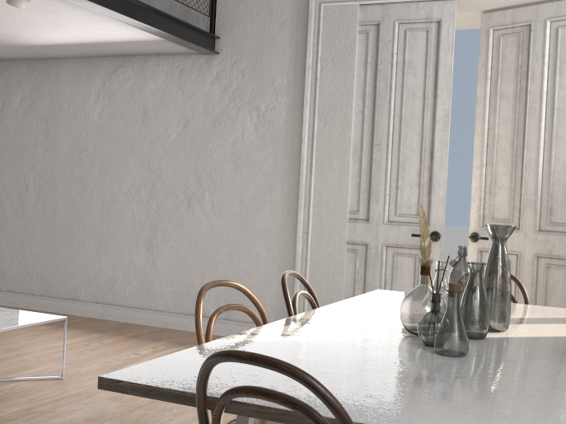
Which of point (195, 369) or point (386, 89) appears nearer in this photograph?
point (195, 369)

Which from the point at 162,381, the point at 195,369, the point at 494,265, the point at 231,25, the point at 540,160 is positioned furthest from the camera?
the point at 231,25

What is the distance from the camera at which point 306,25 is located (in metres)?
6.06

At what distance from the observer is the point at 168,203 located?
661 cm

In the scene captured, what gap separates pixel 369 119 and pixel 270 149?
89 cm

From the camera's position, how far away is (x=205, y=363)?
1.49m

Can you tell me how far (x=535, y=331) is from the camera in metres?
2.66

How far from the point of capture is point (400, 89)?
5762 millimetres

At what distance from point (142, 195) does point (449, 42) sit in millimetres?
3037

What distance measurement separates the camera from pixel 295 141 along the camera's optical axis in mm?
6095

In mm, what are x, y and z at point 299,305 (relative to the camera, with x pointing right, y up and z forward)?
(137, -771, 6063)

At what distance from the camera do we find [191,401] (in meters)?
1.61

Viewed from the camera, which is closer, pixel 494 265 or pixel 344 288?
pixel 494 265

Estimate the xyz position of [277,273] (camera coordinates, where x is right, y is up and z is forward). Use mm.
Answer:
(-48, -520, 6158)

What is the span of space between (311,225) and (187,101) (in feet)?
5.33

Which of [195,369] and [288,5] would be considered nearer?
[195,369]

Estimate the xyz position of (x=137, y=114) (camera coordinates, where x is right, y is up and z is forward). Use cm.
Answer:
(-133, 90, 676)

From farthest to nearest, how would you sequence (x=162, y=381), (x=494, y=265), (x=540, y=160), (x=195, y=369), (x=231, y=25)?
(x=231, y=25), (x=540, y=160), (x=494, y=265), (x=195, y=369), (x=162, y=381)

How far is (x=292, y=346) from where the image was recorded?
7.13ft

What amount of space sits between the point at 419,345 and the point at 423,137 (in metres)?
3.60

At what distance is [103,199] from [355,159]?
2.50 meters

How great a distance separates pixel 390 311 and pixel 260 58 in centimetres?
375

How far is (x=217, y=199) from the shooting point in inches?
252
